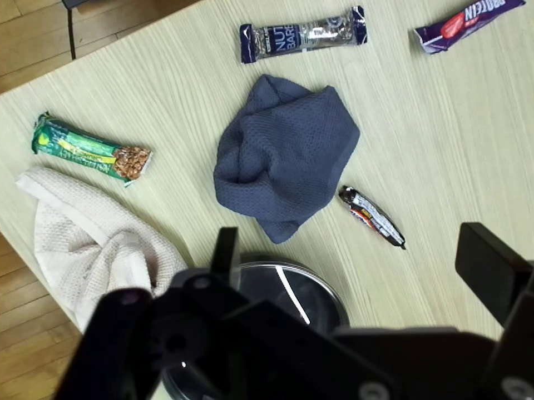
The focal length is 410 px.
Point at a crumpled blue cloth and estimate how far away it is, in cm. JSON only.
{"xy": [291, 150], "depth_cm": 52.5}
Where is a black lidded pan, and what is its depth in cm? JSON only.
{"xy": [286, 294], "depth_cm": 63.7}
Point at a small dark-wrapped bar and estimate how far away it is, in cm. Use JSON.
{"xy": [373, 218], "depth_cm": 59.9}
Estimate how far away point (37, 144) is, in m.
0.49
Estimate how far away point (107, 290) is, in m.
0.54
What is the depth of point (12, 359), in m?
1.39
